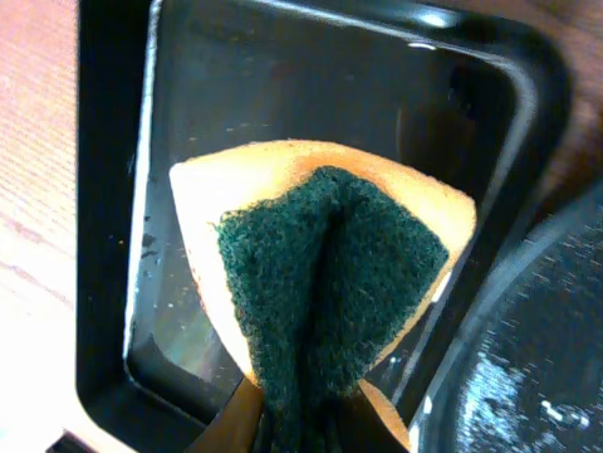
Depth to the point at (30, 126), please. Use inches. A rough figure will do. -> The camera is 10 in from the point at (30, 126).
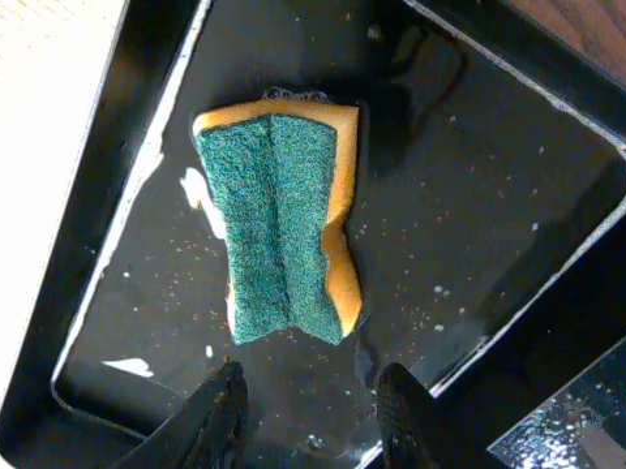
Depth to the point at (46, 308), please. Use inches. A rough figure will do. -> The camera is 7 in from the point at (46, 308).
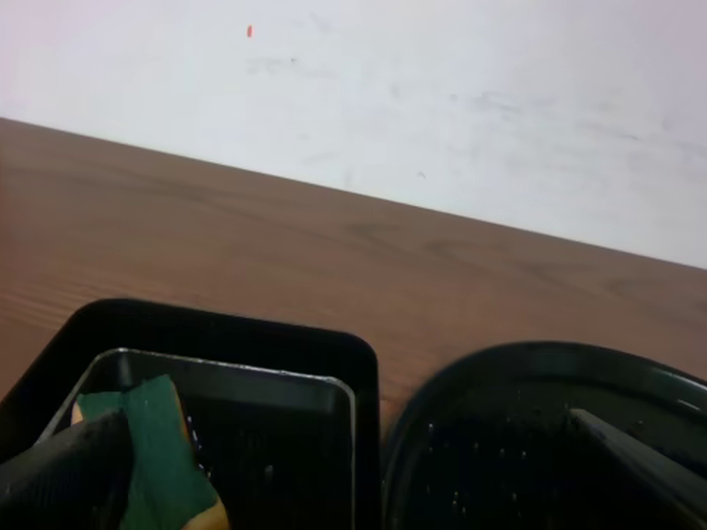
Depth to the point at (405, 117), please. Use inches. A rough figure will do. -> The camera is 22 in from the point at (405, 117).
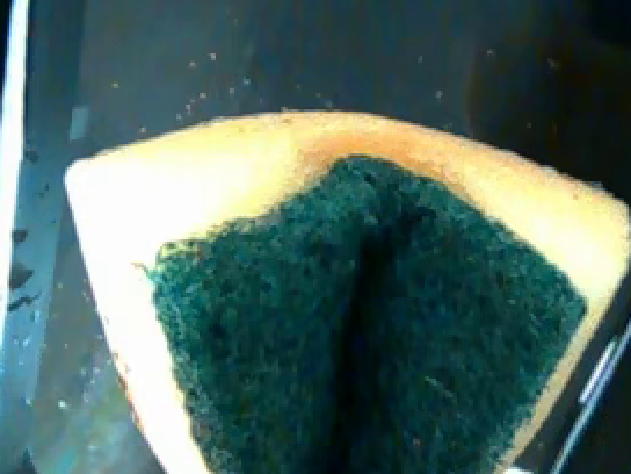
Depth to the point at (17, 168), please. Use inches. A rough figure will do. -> The camera is 9 in from the point at (17, 168).
